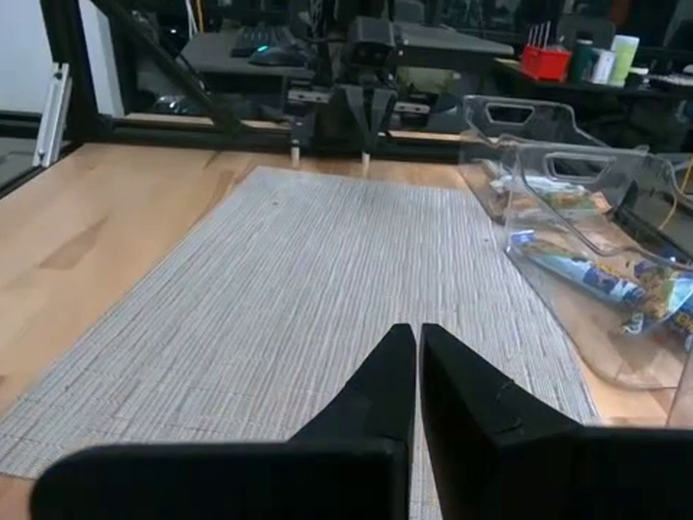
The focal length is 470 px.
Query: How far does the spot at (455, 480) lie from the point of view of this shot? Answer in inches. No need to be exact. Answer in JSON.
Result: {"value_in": 3}
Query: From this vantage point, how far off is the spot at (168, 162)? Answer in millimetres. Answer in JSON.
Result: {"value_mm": 652}
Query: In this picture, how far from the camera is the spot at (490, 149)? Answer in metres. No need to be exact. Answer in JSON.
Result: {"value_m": 0.62}
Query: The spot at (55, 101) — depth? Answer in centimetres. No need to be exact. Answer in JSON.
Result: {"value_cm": 63}
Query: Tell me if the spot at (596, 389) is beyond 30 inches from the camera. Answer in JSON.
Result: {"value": false}
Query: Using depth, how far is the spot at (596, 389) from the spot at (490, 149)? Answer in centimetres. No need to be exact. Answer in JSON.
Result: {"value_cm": 38}
